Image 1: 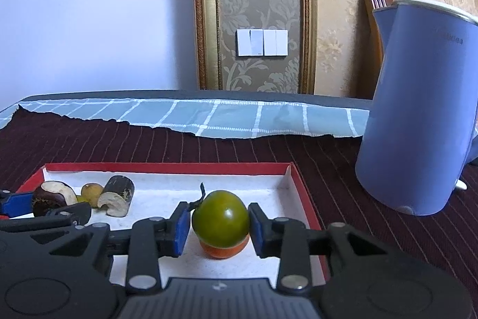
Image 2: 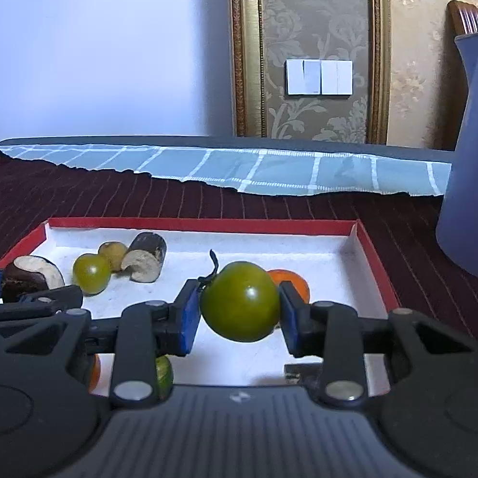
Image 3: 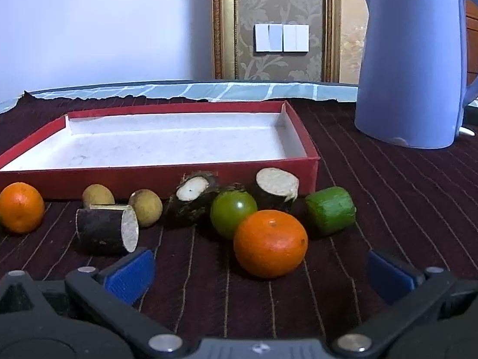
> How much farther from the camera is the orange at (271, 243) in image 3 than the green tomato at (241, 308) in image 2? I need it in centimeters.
5.0 centimetres.
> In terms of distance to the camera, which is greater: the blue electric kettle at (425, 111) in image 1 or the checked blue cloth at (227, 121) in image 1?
The checked blue cloth.
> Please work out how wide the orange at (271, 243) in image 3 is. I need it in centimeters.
4.3 centimetres.
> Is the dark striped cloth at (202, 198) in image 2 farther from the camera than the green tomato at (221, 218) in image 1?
Yes.
